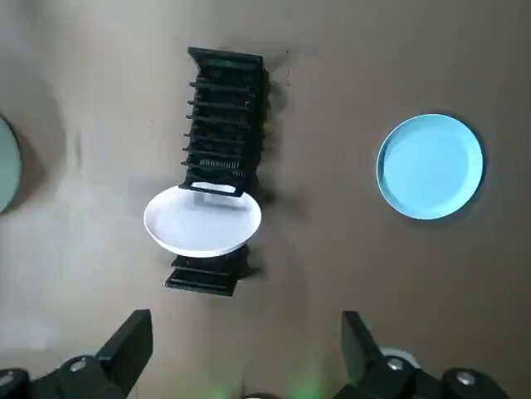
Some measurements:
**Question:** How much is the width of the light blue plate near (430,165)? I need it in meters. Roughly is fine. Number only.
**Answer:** 0.19

